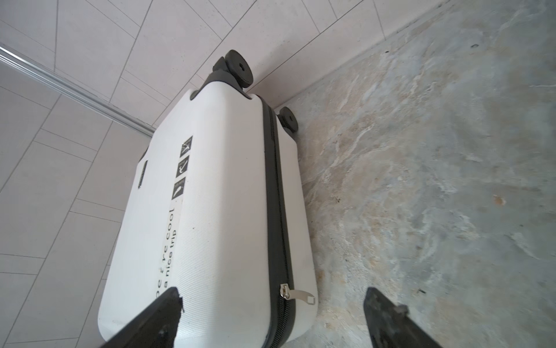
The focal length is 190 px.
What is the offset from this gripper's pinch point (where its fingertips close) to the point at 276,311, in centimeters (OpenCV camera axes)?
(1.1, 7.2, 11.2)

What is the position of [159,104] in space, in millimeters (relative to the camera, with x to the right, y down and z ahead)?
(-354, -251, 636)

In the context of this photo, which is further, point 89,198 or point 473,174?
point 89,198

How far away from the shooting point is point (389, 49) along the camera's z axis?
14.02 inches

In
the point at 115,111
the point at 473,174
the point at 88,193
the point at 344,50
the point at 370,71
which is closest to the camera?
the point at 473,174

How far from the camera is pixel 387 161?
0.294 meters

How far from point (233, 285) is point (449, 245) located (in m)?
0.240

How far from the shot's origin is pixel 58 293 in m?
0.524

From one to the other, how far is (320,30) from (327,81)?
0.294ft

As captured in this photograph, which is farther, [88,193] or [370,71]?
[88,193]

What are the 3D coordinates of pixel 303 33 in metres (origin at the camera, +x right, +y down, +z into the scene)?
(0.074, -0.298, 0.404)

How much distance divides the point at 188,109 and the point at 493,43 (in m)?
0.415

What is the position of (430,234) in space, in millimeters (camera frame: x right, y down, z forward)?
(195, 53, 232)

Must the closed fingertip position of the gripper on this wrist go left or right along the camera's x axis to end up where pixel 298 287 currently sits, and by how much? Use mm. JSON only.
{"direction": "right", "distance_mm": 39}

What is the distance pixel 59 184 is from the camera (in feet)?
1.839

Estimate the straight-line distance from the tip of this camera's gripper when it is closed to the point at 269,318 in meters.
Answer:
0.128

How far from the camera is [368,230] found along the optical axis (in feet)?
0.920

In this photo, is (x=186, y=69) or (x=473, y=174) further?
(x=186, y=69)

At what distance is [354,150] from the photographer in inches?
13.27

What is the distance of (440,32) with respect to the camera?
30.3 cm

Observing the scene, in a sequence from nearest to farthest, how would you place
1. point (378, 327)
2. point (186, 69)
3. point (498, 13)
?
1. point (378, 327)
2. point (498, 13)
3. point (186, 69)

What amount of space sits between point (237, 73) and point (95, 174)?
601 mm

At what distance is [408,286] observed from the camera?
230 millimetres

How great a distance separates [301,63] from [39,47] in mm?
667

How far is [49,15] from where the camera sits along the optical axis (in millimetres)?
432

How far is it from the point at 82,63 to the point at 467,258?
2.862 feet

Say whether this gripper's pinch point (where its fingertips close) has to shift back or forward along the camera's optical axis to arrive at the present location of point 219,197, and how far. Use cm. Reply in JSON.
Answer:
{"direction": "forward", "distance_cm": 10.9}
